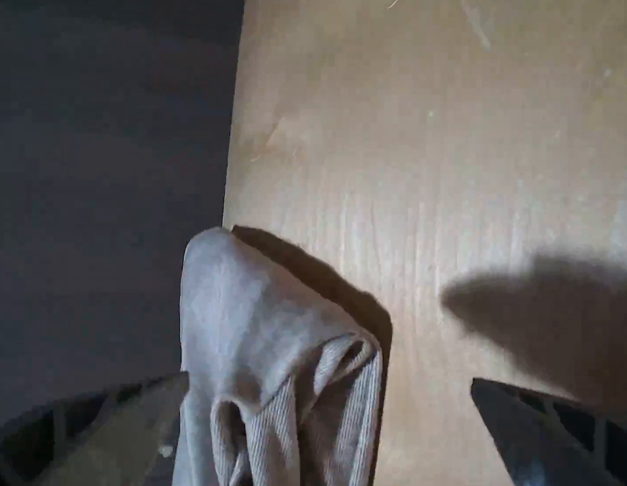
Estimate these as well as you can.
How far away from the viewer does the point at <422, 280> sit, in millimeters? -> 177 mm
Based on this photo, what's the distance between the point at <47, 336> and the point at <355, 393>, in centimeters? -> 86.8 cm
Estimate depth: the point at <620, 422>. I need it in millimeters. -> 70 mm
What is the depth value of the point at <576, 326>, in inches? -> 4.6 in
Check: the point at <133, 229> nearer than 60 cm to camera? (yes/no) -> No
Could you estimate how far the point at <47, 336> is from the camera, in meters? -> 0.841 m
